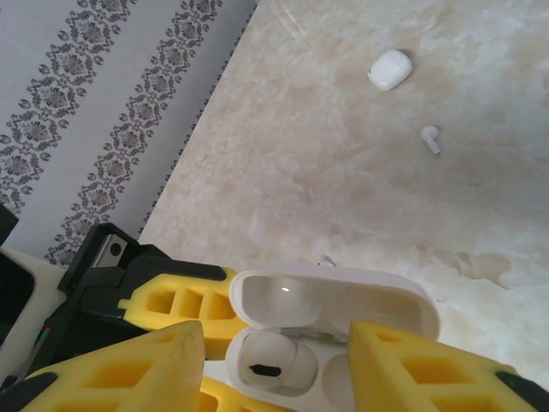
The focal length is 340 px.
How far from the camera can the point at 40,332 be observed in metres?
0.127

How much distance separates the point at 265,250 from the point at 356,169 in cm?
15.0

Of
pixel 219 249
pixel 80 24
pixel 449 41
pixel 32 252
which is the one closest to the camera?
pixel 449 41

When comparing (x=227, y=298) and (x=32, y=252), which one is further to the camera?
(x=32, y=252)

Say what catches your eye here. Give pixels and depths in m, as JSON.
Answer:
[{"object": "closed case", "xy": [389, 69], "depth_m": 0.391}, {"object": "loose earbud", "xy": [431, 137], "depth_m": 0.347}, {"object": "beige marbled table", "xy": [326, 171], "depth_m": 0.419}]

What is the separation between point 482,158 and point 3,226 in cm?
35.7

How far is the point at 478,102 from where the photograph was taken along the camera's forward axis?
13.27 inches

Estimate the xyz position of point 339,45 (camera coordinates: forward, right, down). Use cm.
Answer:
(48.4, 9.3, -23.6)

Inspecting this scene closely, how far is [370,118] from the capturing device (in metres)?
0.408

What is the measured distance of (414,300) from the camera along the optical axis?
0.281 ft

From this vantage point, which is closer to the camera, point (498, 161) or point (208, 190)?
point (498, 161)

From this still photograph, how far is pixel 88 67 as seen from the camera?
54.8 cm

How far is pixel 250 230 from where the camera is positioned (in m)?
0.459

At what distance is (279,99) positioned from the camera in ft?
1.708

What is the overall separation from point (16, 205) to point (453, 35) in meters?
0.657

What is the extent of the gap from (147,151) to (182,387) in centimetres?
64.0

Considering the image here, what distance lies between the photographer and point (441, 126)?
1.152 feet

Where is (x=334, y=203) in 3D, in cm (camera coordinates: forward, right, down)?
(39.5, 7.0, -0.7)
